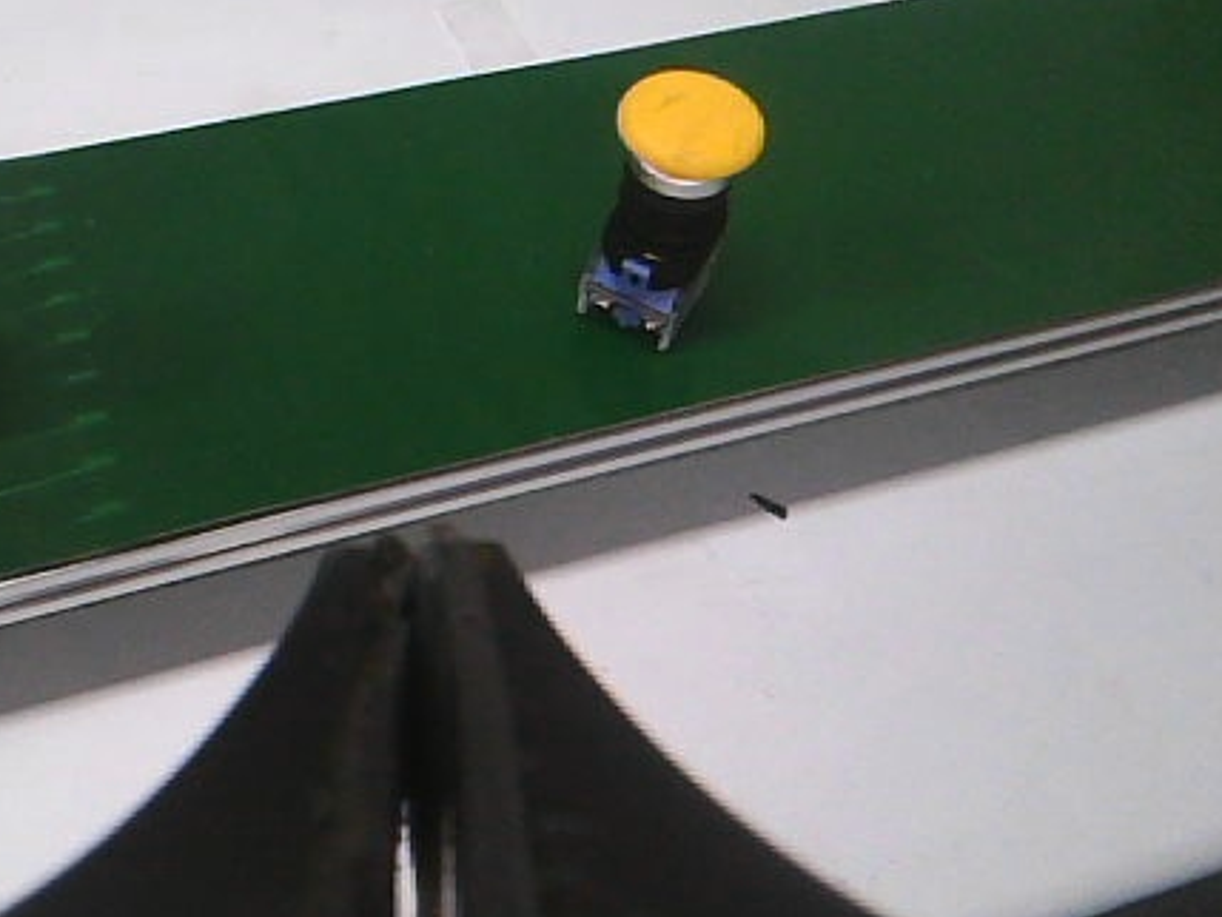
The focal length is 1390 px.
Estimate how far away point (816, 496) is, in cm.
45.4
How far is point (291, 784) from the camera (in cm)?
7.9
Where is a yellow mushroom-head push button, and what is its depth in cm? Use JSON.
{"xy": [690, 129], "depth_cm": 35.1}
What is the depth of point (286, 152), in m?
0.447
